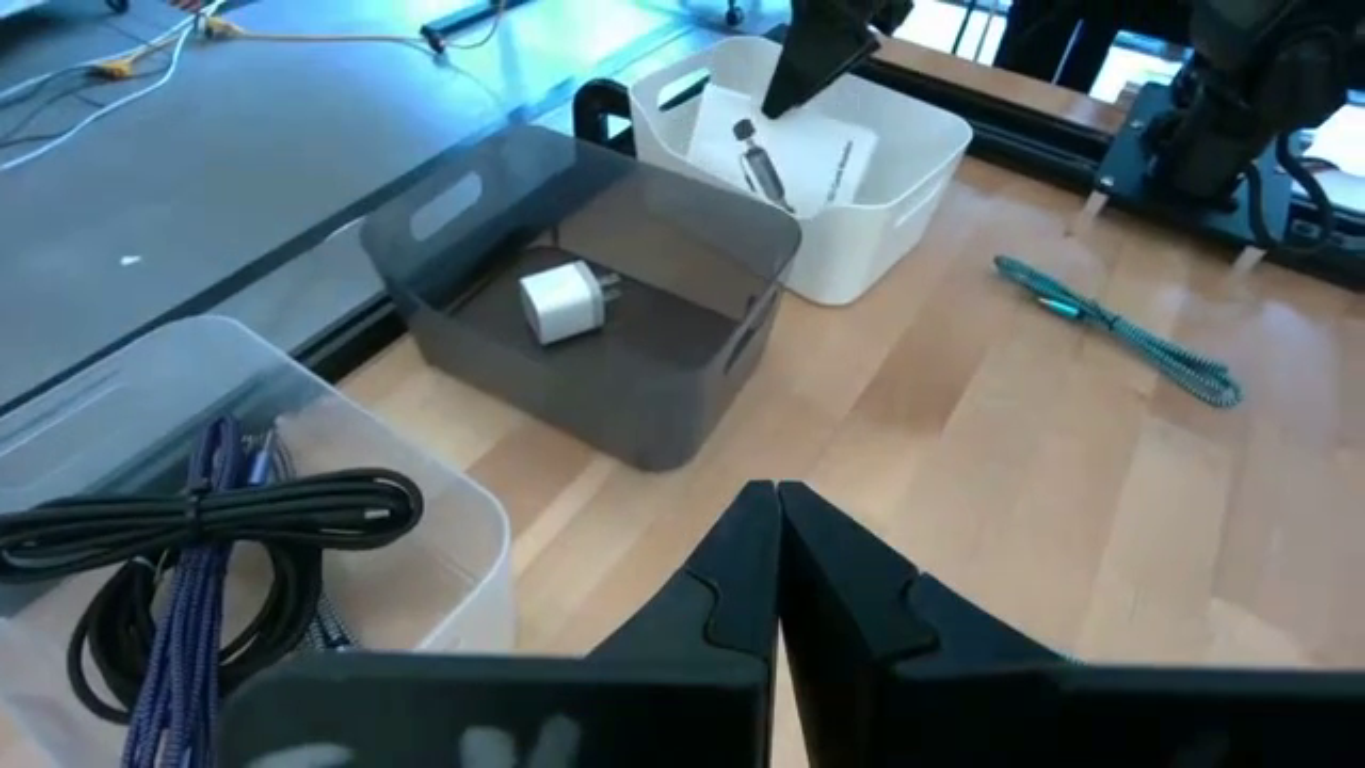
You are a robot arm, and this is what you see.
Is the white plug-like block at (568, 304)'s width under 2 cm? no
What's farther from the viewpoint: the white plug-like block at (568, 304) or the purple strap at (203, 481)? The white plug-like block, I'd say.
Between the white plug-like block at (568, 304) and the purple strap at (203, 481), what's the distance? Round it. Looks like 19 cm.
